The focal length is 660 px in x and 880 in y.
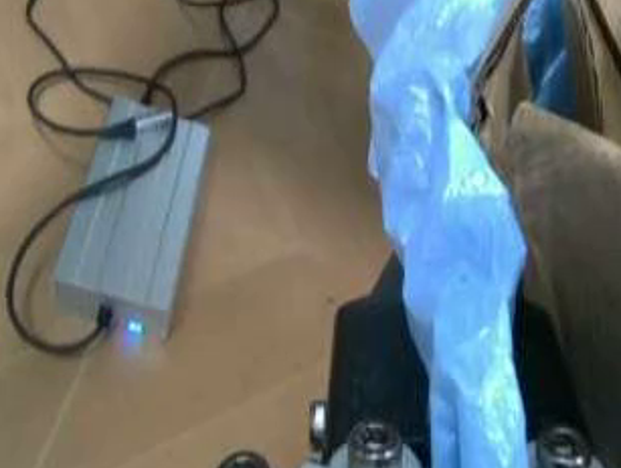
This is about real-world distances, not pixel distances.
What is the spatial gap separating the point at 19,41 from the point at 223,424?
529 mm

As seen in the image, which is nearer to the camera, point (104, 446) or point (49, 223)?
point (104, 446)

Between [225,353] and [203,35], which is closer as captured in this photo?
[225,353]

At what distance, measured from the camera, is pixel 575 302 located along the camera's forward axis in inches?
4.63

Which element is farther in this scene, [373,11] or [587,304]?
[373,11]

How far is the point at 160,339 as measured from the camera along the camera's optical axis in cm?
80.1

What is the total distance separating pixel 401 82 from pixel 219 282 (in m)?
0.763

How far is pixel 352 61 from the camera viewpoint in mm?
1178

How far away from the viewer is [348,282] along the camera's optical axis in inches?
36.53

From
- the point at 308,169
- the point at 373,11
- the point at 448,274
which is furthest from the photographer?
the point at 308,169

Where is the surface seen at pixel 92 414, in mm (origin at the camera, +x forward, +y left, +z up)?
(736, 237, -149)

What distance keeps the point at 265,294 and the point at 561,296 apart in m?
0.763

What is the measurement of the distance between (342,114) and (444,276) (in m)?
1.009

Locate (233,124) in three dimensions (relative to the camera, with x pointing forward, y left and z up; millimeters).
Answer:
(1014, 113, 122)

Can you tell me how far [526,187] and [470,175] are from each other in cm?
2.5

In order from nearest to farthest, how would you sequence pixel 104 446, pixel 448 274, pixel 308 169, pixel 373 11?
pixel 448 274
pixel 373 11
pixel 104 446
pixel 308 169

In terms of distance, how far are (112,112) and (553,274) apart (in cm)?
84.8

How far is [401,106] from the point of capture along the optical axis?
0.371 ft

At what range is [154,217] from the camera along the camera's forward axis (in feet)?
2.730

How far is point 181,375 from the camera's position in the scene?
0.786 m

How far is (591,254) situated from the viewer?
11.2 cm

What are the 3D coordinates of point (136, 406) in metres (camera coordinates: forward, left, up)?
(0.753, 0.194, -0.146)

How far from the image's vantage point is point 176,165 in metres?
0.884
